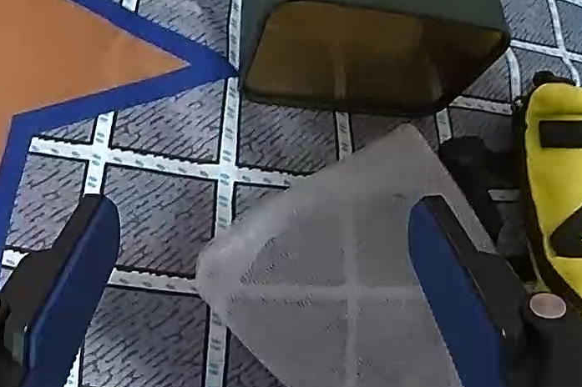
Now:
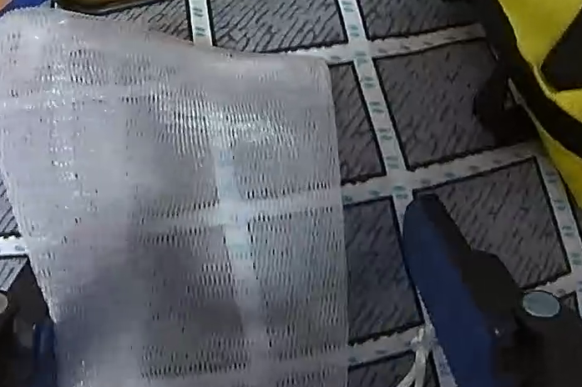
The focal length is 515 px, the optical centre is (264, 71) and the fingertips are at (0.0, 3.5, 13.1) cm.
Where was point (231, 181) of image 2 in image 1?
[354, 271]
